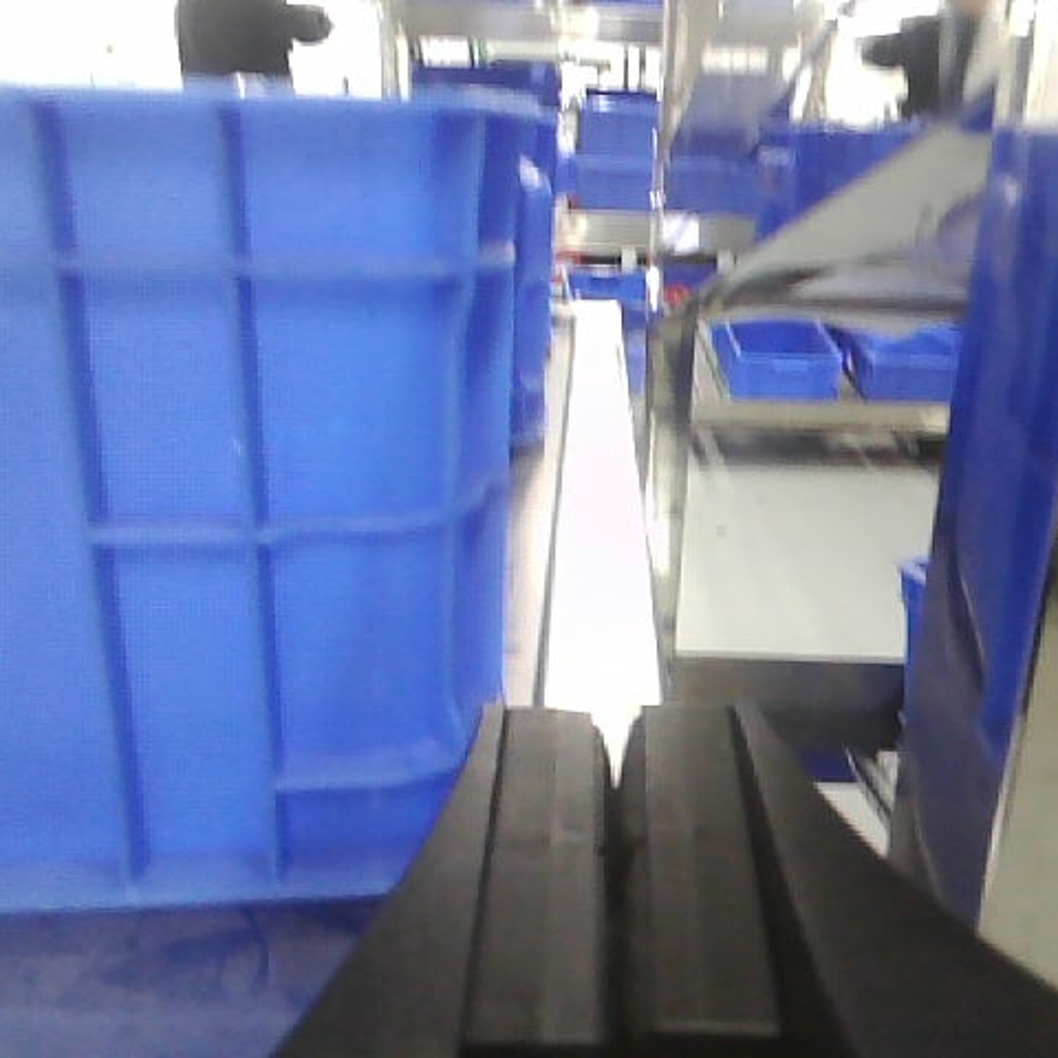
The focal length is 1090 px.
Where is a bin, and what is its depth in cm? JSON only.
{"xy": [217, 488], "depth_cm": 20.3}
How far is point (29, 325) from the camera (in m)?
0.19
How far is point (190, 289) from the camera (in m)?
0.19
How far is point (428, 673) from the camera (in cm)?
22.2
